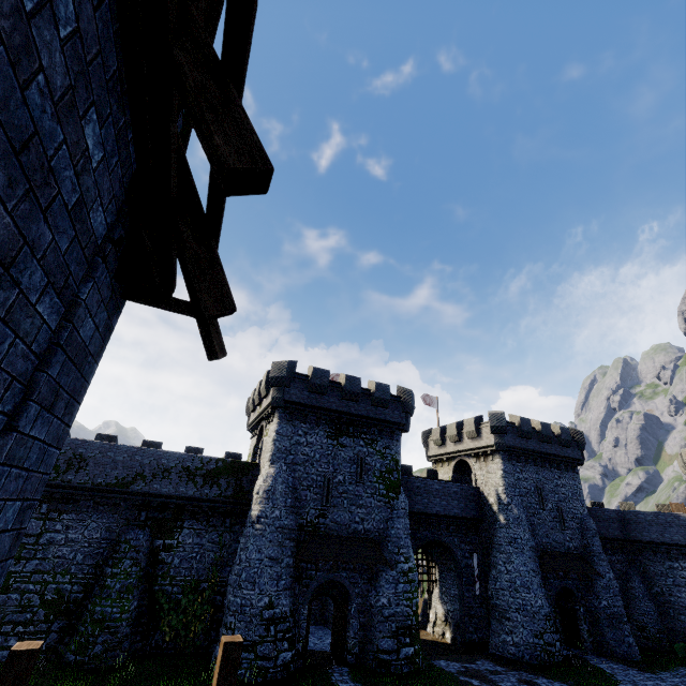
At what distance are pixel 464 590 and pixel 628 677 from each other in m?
10.2

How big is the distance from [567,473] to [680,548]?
1115cm

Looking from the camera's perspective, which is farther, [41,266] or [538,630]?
[538,630]

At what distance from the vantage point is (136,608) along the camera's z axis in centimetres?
1869

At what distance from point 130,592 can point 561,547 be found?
31454 mm

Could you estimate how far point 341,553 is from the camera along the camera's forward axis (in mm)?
20797

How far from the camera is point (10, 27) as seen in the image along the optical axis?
1288 mm

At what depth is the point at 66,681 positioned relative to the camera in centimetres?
1481

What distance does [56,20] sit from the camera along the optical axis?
1.51 m

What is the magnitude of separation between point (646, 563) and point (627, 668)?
12.3m

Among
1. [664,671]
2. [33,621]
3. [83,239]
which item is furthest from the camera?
[664,671]

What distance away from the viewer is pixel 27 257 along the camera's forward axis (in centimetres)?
176

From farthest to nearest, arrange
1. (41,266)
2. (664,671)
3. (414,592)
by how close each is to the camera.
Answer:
(664,671) > (414,592) > (41,266)

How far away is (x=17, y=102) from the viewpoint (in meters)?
1.42

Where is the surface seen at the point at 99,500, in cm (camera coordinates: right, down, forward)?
(-1417, 913, 1994)

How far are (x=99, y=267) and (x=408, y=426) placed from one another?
85.7 feet

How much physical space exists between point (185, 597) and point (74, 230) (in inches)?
975

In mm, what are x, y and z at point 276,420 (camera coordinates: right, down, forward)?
(-4562, 5292, 23359)

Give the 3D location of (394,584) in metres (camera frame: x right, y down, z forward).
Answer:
(3.25, 15.12, 21.45)

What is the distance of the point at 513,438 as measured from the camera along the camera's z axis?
30.5 meters

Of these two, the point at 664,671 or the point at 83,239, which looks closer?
the point at 83,239

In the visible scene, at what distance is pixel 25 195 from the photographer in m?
1.62

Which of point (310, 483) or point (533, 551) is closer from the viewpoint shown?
point (310, 483)
